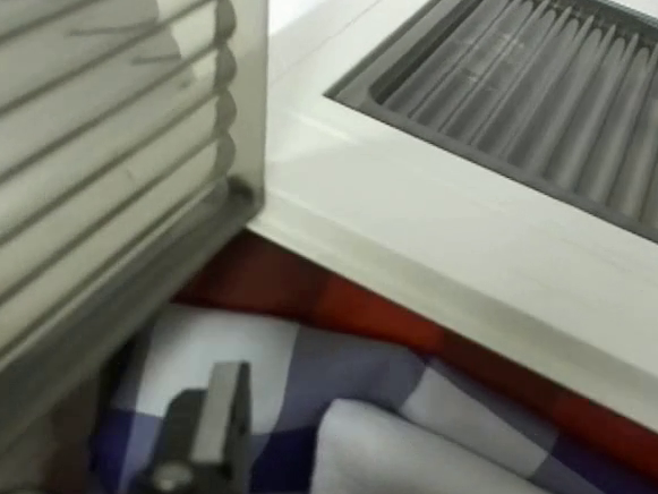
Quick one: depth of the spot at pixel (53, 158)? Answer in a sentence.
The spot at pixel (53, 158) sits 0.18 m from the camera.

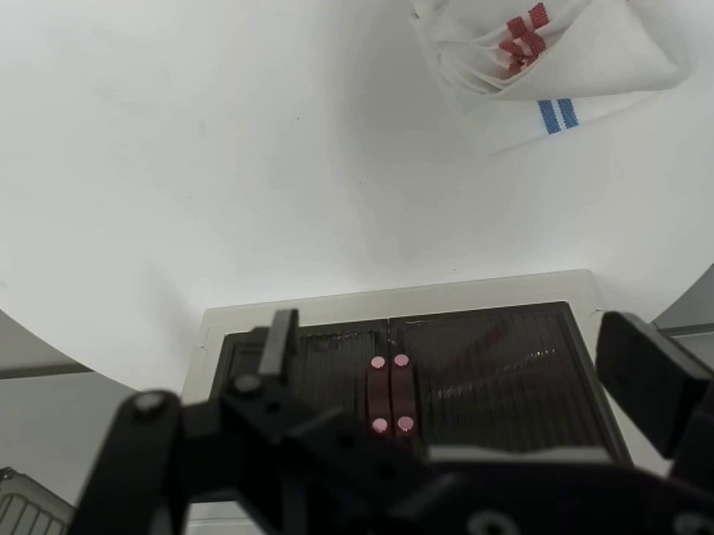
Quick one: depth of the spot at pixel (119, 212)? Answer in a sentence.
The spot at pixel (119, 212) sits 0.59 m from the camera.

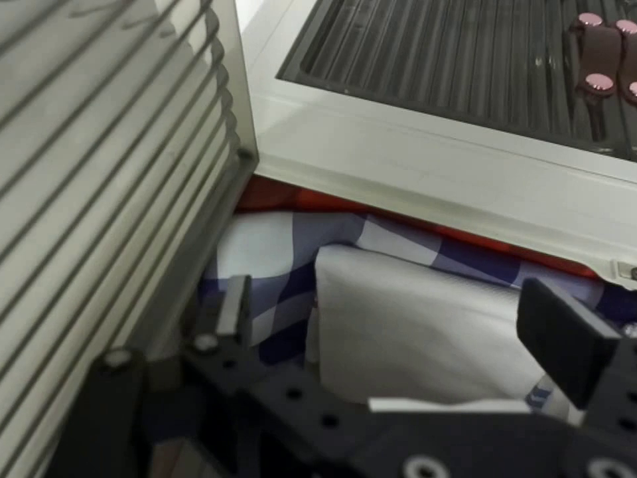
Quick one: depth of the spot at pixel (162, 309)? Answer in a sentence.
The spot at pixel (162, 309) sits 0.21 m from the camera.

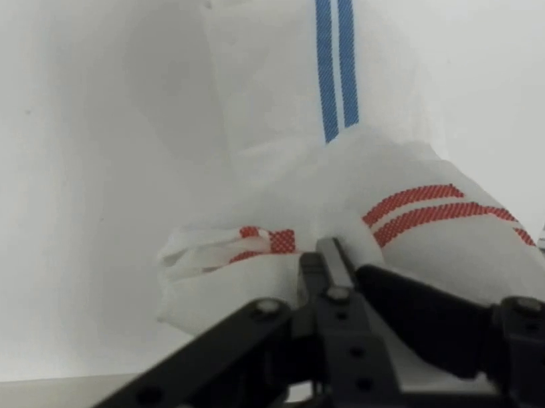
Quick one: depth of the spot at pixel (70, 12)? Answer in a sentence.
The spot at pixel (70, 12) sits 0.31 m from the camera.

